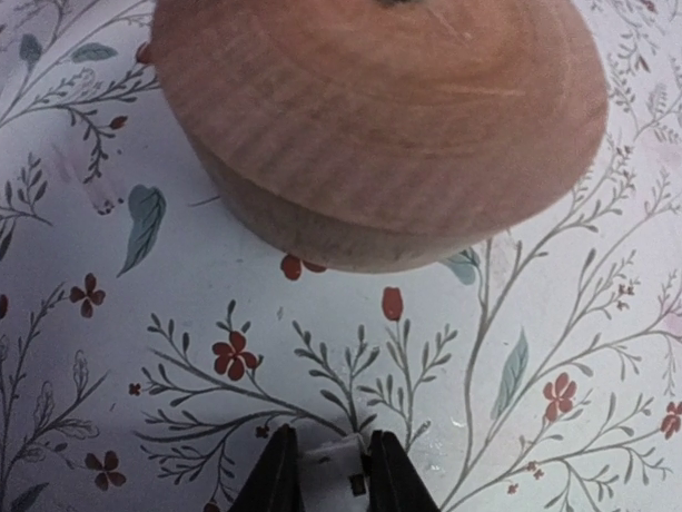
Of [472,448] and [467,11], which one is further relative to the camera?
[472,448]

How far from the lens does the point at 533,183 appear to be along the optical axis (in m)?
0.063

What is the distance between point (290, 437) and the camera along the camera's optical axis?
0.089 metres

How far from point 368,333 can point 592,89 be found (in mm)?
86

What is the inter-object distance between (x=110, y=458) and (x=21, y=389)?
39 mm

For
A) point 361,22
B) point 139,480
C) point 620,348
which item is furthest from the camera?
point 620,348

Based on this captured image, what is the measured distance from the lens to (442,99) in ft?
0.209

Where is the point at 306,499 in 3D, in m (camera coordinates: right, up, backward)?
(-0.009, -0.067, -0.090)

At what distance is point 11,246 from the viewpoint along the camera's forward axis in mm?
96

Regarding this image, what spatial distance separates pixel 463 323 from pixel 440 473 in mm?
46

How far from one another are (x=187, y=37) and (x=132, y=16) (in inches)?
3.67

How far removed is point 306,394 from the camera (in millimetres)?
99

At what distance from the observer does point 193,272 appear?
10.2 cm

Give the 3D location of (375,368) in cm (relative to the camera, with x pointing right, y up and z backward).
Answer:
(1.0, -3.1, -10.2)

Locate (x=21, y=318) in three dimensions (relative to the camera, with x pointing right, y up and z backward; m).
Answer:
(-0.105, -0.021, -0.093)

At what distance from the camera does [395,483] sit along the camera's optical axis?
6.8 cm

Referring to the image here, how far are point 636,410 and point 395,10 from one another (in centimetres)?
15.6

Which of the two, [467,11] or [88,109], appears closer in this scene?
[467,11]

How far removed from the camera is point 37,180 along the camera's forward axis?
10.1cm

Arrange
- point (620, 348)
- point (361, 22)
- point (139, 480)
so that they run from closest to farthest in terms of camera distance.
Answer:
point (361, 22) < point (139, 480) < point (620, 348)

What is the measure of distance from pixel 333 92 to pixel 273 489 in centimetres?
7.7

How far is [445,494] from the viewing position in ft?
0.319

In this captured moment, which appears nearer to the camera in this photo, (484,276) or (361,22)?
(361,22)
